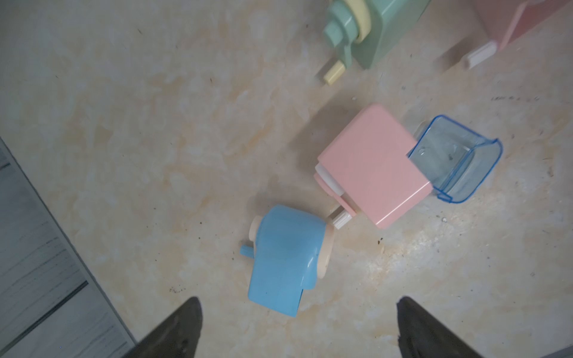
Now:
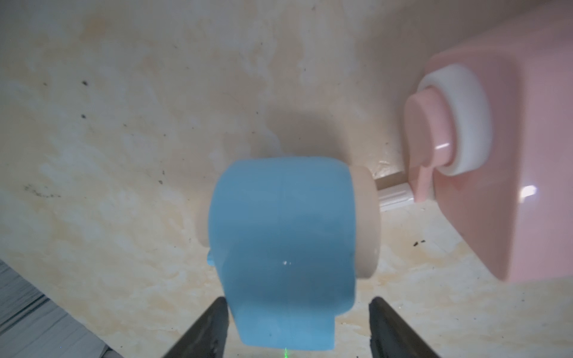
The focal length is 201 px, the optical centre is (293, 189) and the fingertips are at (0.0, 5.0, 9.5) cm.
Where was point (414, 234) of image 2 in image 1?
[374, 236]
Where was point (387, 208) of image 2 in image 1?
[342, 225]
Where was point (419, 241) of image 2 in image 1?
[379, 239]
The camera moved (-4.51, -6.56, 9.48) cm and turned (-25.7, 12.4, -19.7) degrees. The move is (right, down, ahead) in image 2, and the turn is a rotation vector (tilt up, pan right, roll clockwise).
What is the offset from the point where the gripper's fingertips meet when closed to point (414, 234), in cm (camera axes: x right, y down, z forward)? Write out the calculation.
Same point in image 1: (374, 236)
Lens distortion: small
Without the rotation = (374, 236) rotated by (25.7, -12.4, 19.7) degrees = (322, 161)
Shift in x = 322 − 414 = -92 px
Pixels from centre = 322 − 293 = 29 px
Depth = (focal length × move right − pixels from centre × move ahead) / shift = (201 × (-4.51) − 29 × 9.48) / (-92) = (-906.51 − 274.92) / (-92) = -1181.43 / (-92) = 12.8 cm
Right of the camera ≈ 7.7 cm
Down from the camera ≈ 2.7 cm
Offset = (right, down, depth) − fingertips = (7.7, 2.7, 12.8) − (0.0, 5.0, 9.5) = (7.7, -2.3, 3.3) cm
Is that point where the fingertips would close? no
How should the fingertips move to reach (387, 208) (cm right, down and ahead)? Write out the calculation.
Same point in image 1: (342, 225)
Lens distortion: small
Without the rotation = (342, 225) rotated by (25.7, -12.4, 19.7) degrees = (299, 142)
Shift in x = 299 − 387 = -88 px
Pixels from centre = 299 − 293 = 6 px
Depth = (focal length × move right − pixels from centre × move ahead) / shift = (201 × (-4.51) − 6 × 9.48) / (-88) = (-906.51 − 56.88) / (-88) = -963.39 / (-88) = 10.9 cm
Right of the camera = (x − centre x) × depth / focal length = (387 − 293) × 10.9 / 201 = 5.1 cm
Down from the camera = (y − centre y) × depth / focal length = (208 − 189) × 10.9 / 201 = 1.0 cm
Offset = (right, down, depth) − fingertips = (5.1, 1.0, 10.9) − (0.0, 5.0, 9.5) = (5.1, -4.0, 1.4) cm
Is that point where the fingertips would close? no
